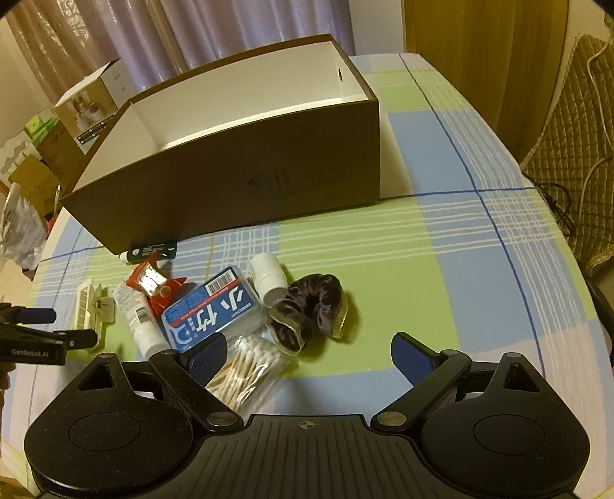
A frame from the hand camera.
Q: Depth of the dark brown cardboard box seen at <236, 184> from the viewer? Answer in a sentence.
A: Relative to the camera, the dark brown cardboard box seen at <236, 184> sits at a depth of 255 mm.
Q: What's the camera's distance to the tablecloth seen at <384, 246>? Answer in a sentence.
A: From the look of it, the tablecloth seen at <384, 246> is 262 mm from the camera.
Q: Next, the distance between the tablecloth seen at <384, 246> and the dark brown cardboard box seen at <236, 184>. Answer in a sentence.
A: Between the tablecloth seen at <384, 246> and the dark brown cardboard box seen at <236, 184>, the distance is 148 mm.
